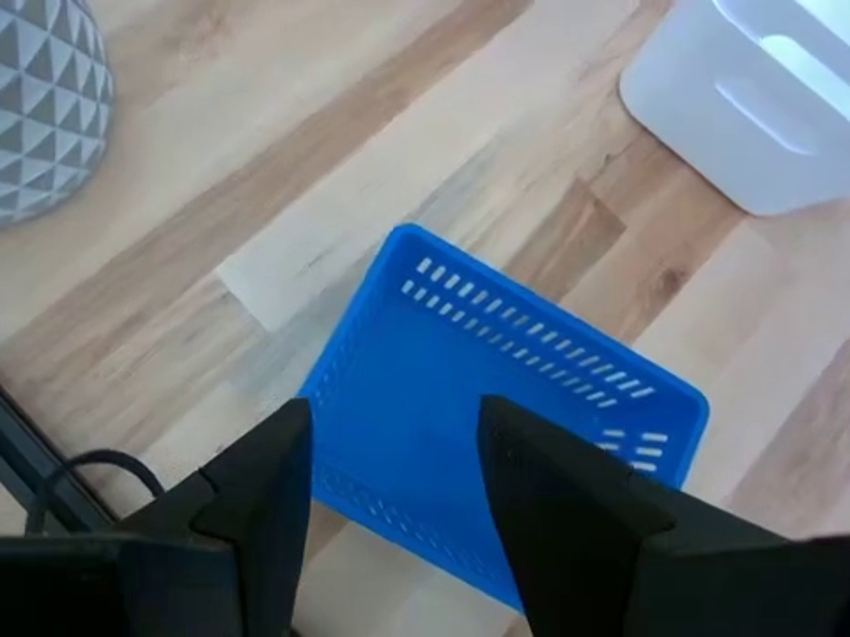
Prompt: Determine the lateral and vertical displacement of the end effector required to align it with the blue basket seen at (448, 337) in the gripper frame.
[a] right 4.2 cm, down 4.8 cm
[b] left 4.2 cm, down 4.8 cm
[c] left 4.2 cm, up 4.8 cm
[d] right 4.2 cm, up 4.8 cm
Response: [a]

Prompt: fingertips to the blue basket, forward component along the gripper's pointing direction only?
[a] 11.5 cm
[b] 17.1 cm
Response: [b]

